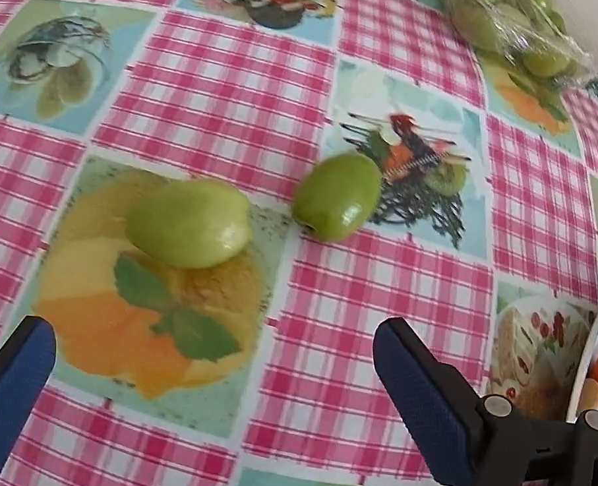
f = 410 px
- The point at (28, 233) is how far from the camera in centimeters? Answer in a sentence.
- The distance from the camera to the point at (28, 233) is 17cm.
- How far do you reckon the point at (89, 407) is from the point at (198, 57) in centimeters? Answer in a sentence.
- Between the point at (89, 407) and the point at (198, 57), the distance is 21cm.
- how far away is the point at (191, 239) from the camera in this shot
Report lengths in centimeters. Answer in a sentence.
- The range from the camera to the point at (191, 239) is 16cm.
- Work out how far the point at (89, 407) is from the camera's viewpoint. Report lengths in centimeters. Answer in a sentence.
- The camera sees the point at (89, 407) at a depth of 15cm.
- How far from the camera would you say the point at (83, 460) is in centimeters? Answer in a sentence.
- The point at (83, 460) appears at a camera distance of 14cm.
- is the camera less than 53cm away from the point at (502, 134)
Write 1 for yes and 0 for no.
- 1
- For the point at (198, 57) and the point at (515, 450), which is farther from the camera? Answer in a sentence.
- Looking at the point at (198, 57) and the point at (515, 450), the one further back is the point at (198, 57).
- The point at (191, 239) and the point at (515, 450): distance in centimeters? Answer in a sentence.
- Measured point to point, the point at (191, 239) and the point at (515, 450) are 14cm apart.
